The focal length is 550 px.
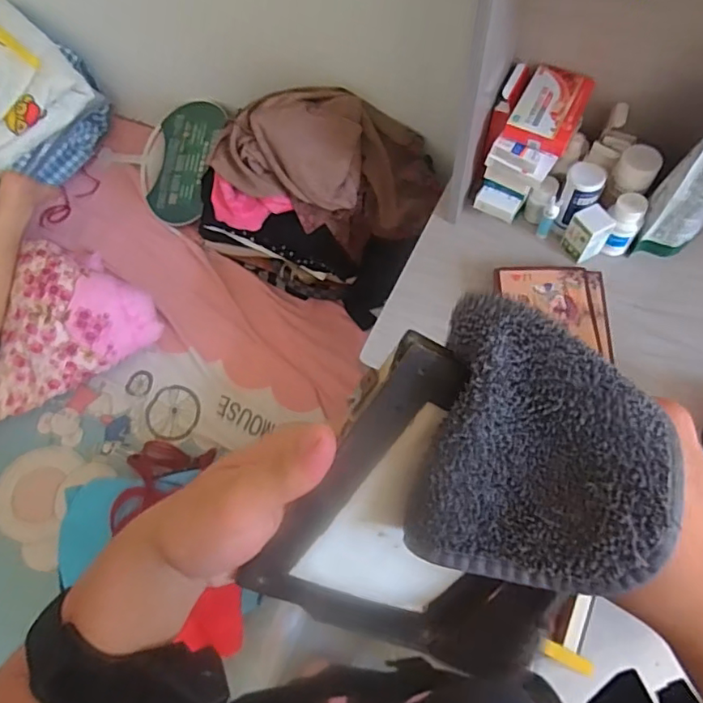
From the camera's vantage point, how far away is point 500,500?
0.748 ft

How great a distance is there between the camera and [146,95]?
4.932 ft

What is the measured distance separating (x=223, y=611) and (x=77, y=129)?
102.9cm

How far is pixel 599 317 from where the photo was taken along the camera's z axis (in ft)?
2.39

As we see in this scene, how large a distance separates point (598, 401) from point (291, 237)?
828mm

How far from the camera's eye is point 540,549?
223mm

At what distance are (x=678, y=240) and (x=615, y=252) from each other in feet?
0.25

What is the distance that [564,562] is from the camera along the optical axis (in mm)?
218

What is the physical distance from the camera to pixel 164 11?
1.46 m

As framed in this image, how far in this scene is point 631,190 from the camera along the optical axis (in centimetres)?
73.9

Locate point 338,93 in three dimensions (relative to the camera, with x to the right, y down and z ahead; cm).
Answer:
(-2.2, -43.1, 92.6)

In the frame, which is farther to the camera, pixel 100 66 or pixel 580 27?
pixel 100 66

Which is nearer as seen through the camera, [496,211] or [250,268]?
[496,211]

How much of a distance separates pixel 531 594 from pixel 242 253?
3.093 ft

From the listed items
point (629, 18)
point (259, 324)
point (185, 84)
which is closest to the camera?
point (629, 18)

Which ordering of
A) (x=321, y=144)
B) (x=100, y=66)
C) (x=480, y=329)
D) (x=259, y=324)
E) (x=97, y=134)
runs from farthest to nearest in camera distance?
(x=100, y=66)
(x=97, y=134)
(x=259, y=324)
(x=321, y=144)
(x=480, y=329)

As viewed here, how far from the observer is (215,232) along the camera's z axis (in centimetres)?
105.3

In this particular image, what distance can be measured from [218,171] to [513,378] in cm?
83.3

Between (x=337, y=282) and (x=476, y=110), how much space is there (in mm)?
442

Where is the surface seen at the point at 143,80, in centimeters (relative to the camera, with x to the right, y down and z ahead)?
(-55.3, -72.1, 147.7)

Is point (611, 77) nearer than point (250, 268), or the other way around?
point (611, 77)

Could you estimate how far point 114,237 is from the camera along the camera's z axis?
1176 mm

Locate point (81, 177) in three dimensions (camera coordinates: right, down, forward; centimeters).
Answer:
(-61.1, -39.3, 125.4)
